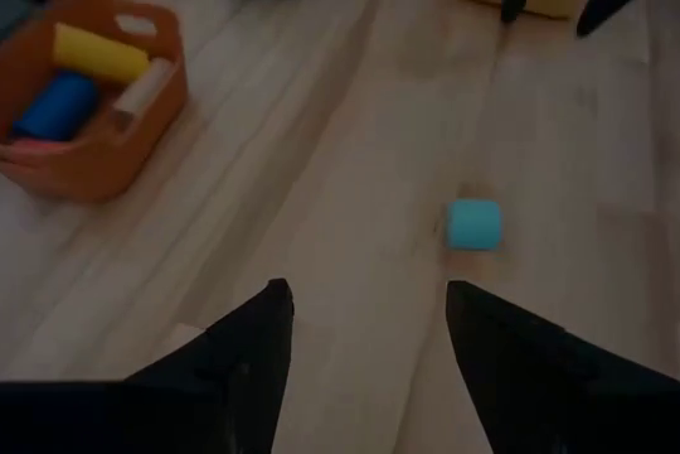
### In this wrist-cam shot, is the orange bin @ (85, 170) on the left or the right side of the fingers?
Should be left.

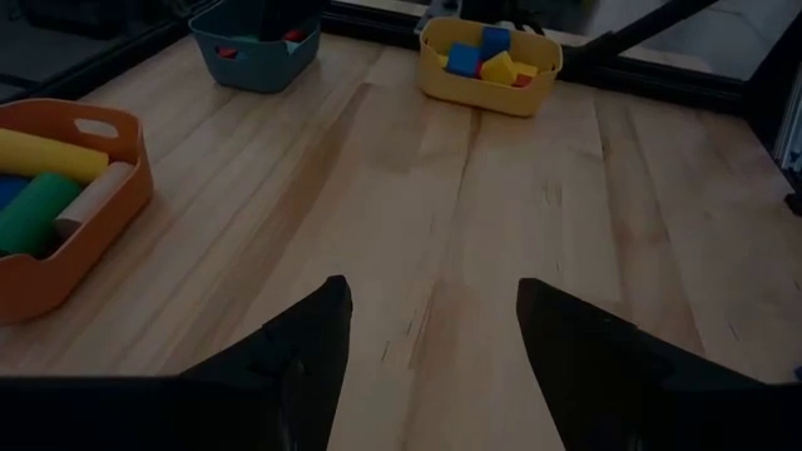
### In this wrist-cam shot, is the yellow bin @ (535, 50) on the left or the right side of the fingers?
Should be right.

